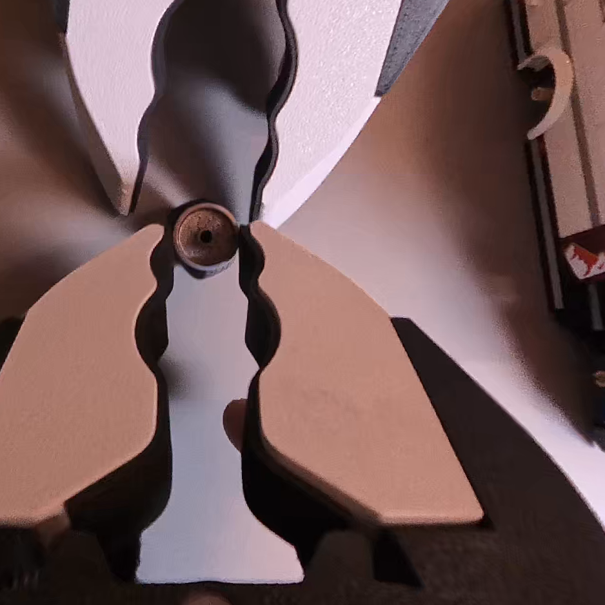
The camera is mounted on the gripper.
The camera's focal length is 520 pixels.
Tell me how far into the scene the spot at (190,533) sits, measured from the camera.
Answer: 6.1 in
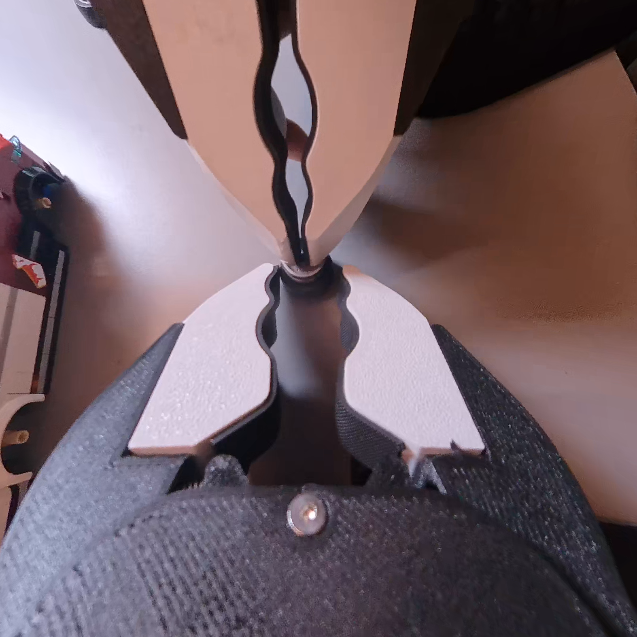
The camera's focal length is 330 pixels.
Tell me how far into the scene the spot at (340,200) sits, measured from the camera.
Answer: 3.9 in
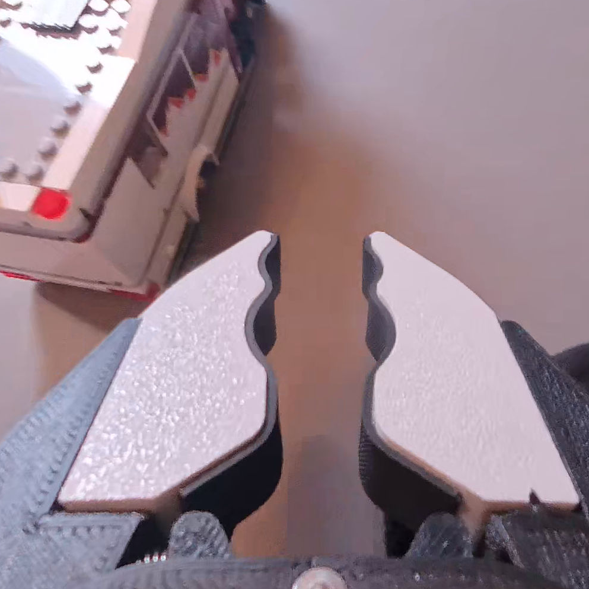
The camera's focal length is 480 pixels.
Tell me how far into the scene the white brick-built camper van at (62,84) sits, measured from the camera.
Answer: 5.7 in
